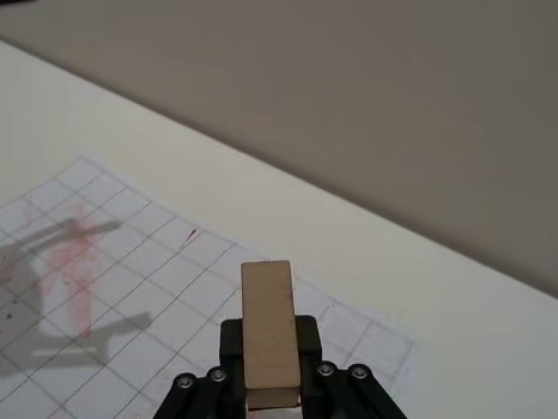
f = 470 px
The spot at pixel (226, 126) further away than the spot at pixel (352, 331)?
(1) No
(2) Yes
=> (2)
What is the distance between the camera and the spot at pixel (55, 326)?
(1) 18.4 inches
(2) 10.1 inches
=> (2)
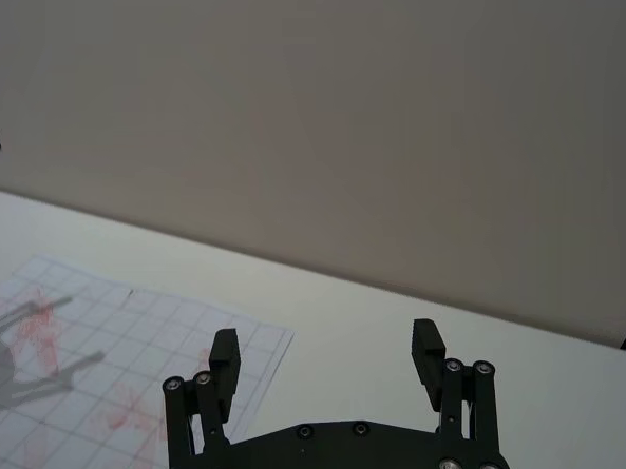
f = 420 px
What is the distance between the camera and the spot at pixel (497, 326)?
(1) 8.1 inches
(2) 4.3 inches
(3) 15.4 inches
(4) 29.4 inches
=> (3)
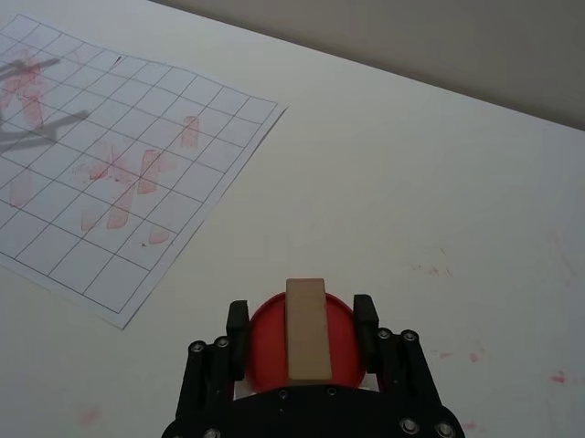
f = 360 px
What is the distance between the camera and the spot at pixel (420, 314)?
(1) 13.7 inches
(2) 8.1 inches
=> (2)
